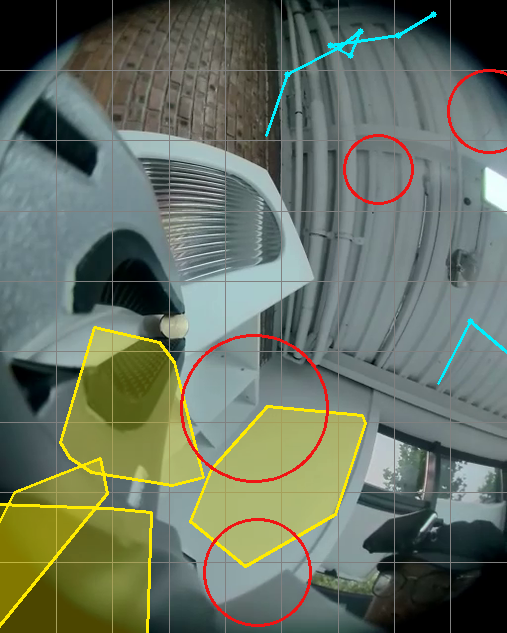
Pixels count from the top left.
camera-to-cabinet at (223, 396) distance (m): 0.531
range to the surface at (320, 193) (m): 0.646
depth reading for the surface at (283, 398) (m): 1.161
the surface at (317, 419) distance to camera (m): 0.973
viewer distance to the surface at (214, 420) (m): 0.680
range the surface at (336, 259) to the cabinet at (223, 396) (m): 0.902
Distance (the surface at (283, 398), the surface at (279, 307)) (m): 0.778
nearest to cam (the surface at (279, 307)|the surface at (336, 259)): surface at (336, 259)
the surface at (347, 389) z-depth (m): 1.170
